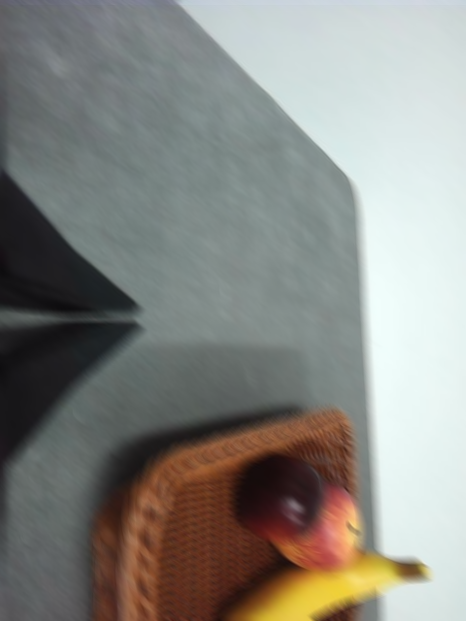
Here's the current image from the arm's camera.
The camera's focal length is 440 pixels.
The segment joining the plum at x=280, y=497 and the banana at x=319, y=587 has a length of 106 mm.
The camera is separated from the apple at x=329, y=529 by 350 mm.
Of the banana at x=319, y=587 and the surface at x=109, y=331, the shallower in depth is the surface at x=109, y=331.
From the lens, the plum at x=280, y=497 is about 317 mm away.
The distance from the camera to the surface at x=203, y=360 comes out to 342 mm.
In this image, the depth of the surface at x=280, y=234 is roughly 470 mm.
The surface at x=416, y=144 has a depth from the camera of 674 mm.
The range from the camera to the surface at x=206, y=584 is 308 mm.
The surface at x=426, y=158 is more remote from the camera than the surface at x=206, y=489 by 352 mm.
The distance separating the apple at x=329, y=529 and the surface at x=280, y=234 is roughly 284 mm.
